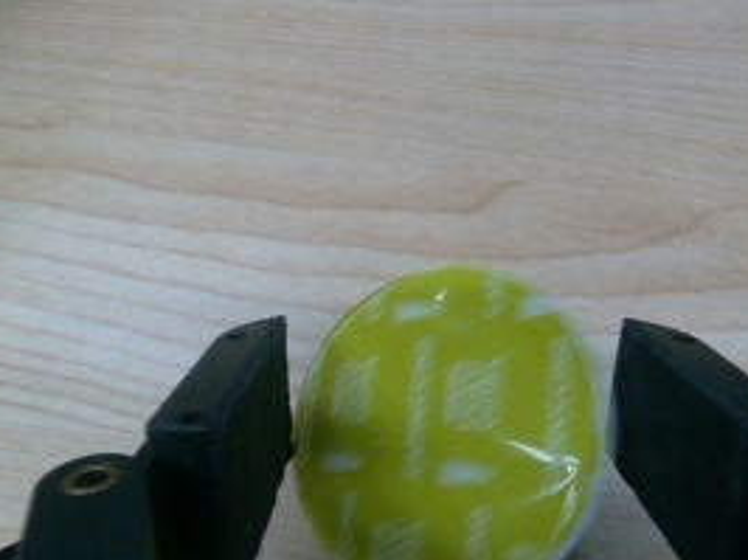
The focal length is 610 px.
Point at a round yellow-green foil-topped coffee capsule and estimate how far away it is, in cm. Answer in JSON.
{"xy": [451, 417], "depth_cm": 8.3}
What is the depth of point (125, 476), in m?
0.07
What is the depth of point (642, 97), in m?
0.18
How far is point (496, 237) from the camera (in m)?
0.16
